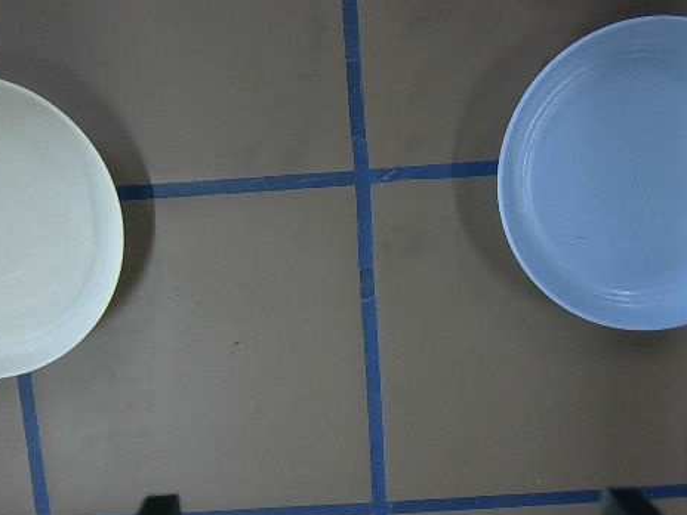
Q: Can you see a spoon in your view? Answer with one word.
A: No
Q: Say how far the point at 209,79 is from the point at 477,31. I need it in cm. Number only.
A: 18.1
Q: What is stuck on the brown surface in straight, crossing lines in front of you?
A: Strips of blue tape
Q: Depth of the point at 212,67 from the viewer (cm)? Number only.
A: 45.6
Q: Distance between the blue plate at pixel 652,170 and the point at 212,67 please
I need it in cm. Number only.
A: 30.3
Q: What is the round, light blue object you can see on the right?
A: It is a shallow plate or bowl.
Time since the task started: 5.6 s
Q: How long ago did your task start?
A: 5.6 s ago
